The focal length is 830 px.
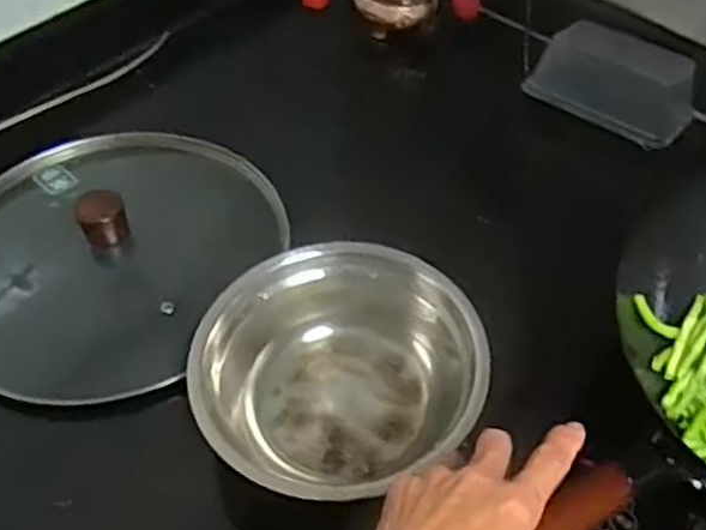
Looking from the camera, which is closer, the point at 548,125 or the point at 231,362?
the point at 231,362

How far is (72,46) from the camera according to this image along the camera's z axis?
35.29 inches

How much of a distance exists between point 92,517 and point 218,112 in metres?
0.523

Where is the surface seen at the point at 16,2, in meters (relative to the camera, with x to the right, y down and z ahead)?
(-0.333, -0.261, 0.840)

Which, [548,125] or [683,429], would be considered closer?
[683,429]

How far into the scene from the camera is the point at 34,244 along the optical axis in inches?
32.44

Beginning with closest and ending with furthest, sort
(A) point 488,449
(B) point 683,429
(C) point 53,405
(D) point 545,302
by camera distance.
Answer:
(A) point 488,449, (B) point 683,429, (C) point 53,405, (D) point 545,302

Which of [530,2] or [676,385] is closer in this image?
[676,385]

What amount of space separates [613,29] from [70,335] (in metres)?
0.611

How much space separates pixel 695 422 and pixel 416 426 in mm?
204

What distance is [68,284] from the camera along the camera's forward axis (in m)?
0.766

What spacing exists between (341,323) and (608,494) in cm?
28.7

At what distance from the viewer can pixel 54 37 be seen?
2.894 feet

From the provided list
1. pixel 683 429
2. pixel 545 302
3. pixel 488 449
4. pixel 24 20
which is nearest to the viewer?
pixel 488 449

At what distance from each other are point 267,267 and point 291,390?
10.0cm

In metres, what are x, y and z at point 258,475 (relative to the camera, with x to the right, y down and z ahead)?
(-0.063, 0.142, 0.571)

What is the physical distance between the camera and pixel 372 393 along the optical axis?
66.3cm

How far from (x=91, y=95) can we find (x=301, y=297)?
1.323 feet

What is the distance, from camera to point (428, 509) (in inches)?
15.11

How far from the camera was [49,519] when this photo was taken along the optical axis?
59.8 centimetres

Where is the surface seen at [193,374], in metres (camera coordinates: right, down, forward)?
(-0.113, 0.078, 0.603)

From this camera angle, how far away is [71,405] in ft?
2.094

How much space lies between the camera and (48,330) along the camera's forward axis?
29.85 inches
